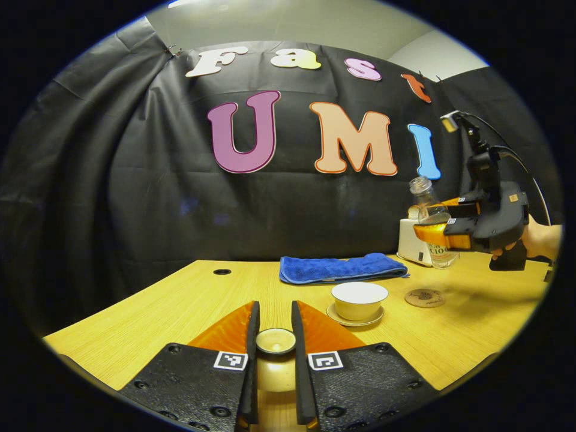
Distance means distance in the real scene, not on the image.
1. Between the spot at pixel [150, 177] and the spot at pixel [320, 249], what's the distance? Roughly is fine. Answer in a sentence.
The straight-line distance between the spot at pixel [150, 177] and the spot at pixel [320, 249] is 657mm.
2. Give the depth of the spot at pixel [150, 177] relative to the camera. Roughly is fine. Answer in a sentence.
Looking through the camera, the spot at pixel [150, 177] is about 524mm away.
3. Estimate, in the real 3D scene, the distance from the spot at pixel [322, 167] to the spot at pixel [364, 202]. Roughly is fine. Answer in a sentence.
A straight line from the spot at pixel [322, 167] to the spot at pixel [364, 202] would be 200mm long.
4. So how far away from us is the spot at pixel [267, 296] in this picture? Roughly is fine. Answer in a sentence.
The camera is separated from the spot at pixel [267, 296] by 347mm.
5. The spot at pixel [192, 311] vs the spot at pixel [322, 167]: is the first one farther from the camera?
nope
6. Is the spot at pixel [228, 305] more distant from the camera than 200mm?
yep
